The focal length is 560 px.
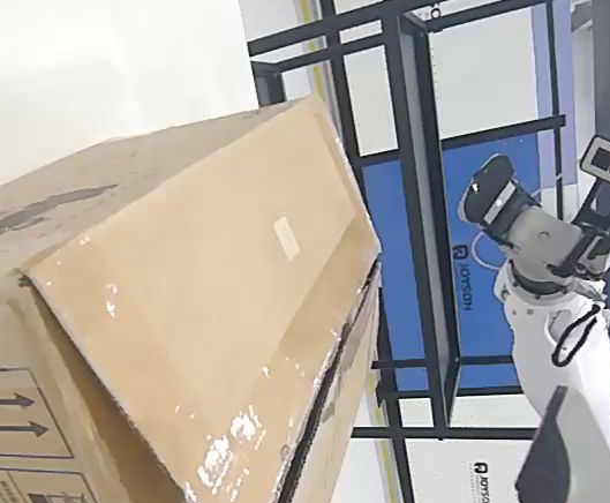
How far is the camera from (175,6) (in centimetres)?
55.2

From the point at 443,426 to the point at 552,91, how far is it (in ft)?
7.157

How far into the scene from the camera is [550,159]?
2824 mm

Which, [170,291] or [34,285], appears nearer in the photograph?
[34,285]

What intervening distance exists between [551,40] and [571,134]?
0.432 meters

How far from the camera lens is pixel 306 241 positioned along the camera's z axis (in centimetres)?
28.1

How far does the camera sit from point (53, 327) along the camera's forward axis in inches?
4.89

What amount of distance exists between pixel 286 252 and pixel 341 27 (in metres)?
0.779

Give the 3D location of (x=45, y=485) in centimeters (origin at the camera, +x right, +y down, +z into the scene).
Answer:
(-7.3, 6.4, 14.2)

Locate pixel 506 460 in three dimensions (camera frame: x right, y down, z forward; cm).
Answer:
(121.1, 122.7, 314.9)

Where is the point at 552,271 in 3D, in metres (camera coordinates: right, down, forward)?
(0.217, 0.018, 0.495)

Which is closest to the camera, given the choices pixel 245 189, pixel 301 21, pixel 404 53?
pixel 245 189

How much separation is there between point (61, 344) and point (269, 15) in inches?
105.56

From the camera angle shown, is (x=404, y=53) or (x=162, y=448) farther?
(x=404, y=53)

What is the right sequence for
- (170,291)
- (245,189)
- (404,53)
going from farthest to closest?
(404,53), (245,189), (170,291)

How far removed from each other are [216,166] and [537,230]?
0.375m

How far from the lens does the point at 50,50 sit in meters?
0.393

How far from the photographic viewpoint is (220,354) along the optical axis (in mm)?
179

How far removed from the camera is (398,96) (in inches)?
38.14

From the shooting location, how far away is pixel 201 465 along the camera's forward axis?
0.148m

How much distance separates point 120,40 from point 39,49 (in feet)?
0.290

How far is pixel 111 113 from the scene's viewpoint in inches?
17.21

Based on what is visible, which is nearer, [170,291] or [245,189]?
[170,291]
